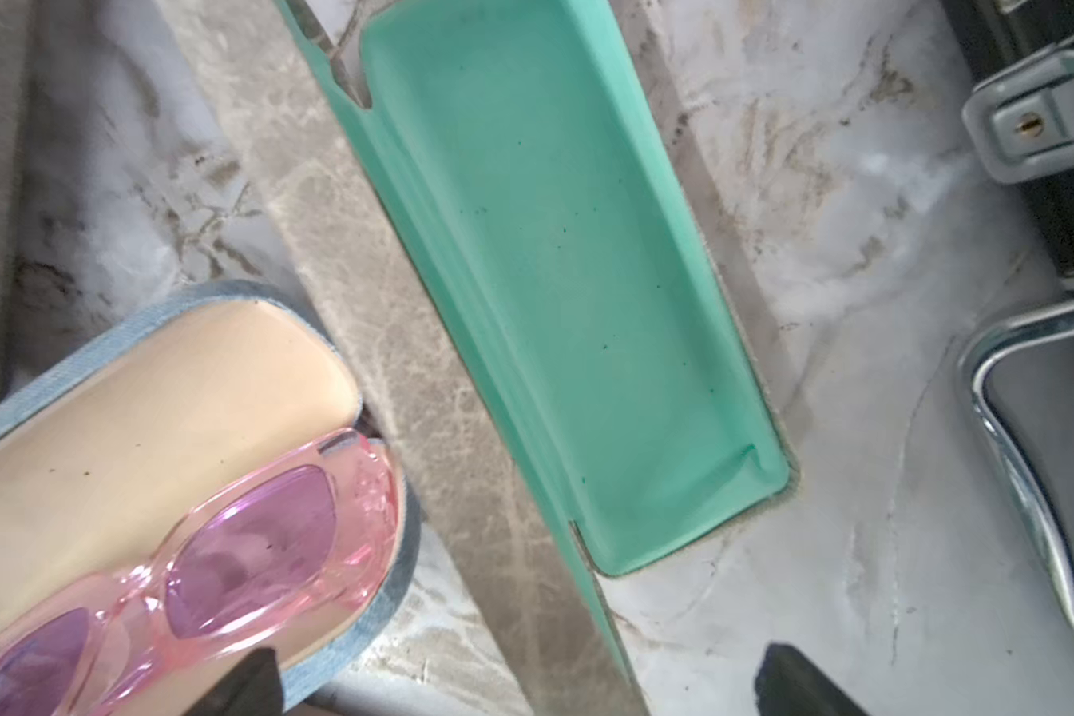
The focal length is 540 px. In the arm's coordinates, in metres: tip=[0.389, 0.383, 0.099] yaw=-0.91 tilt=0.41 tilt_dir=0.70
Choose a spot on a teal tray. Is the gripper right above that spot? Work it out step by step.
Teal tray: at (506, 144)
Where the gripper would land: (528, 678)
Gap right in the image ≈ -0.009 m
Gap up in the image ≈ 0.109 m
Image right, in the arm's axes = (cos(yaw), sin(yaw)) = (cos(-0.91), sin(-0.91)) = (0.614, -0.790)
Image up, in the arm's axes = (-sin(yaw), cos(yaw)) = (0.790, 0.614)
Move = gap right × image right + gap up × image up = -0.009 × (0.614, -0.790) + 0.109 × (0.790, 0.614) = (0.081, 0.074) m
Goal = tip + move = (0.389, 0.383) + (0.081, 0.074) = (0.470, 0.457) m
Distance to move = √(0.081² + 0.074²) = 0.110 m
Lined up (within 0.02 m)? 0.110 ≥ 0.02, so no
